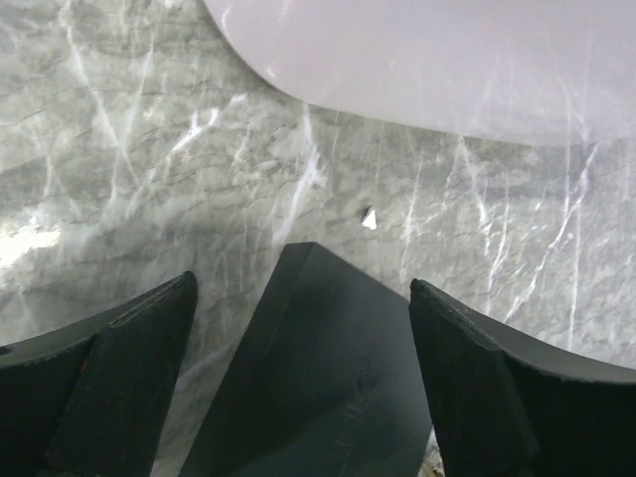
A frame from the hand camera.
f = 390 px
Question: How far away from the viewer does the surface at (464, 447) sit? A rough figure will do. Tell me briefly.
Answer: The surface at (464, 447) sits 9cm from the camera.

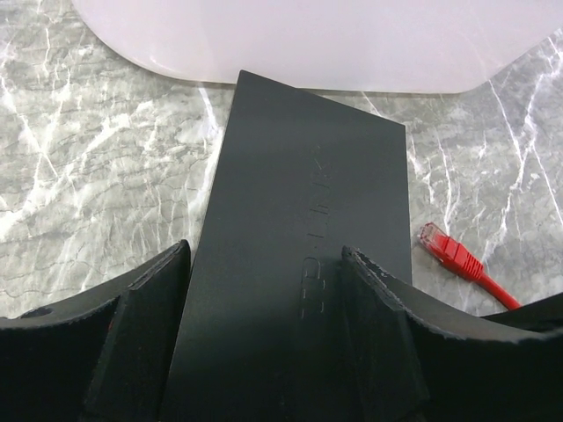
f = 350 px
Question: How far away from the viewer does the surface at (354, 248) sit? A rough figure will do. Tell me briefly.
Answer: The surface at (354, 248) sits 14cm from the camera.

